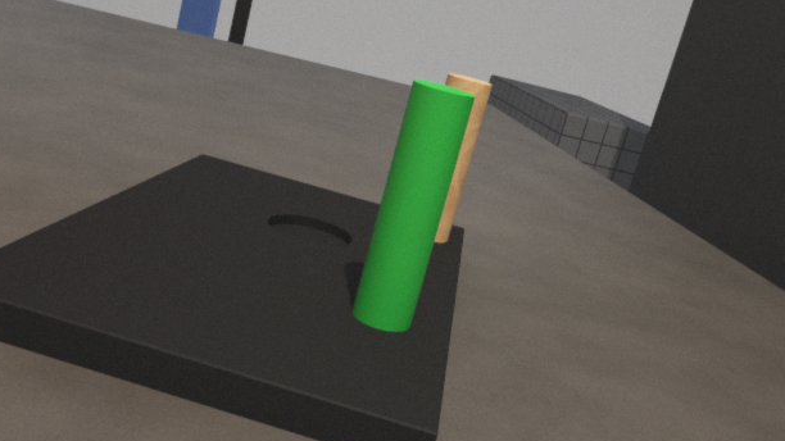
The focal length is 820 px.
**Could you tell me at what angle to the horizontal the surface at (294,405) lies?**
90°

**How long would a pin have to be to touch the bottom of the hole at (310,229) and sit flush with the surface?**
4 millimeters

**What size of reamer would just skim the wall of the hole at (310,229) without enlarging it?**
32 millimeters

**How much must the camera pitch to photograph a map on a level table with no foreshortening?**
75°

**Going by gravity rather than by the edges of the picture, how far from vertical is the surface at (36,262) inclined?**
90°

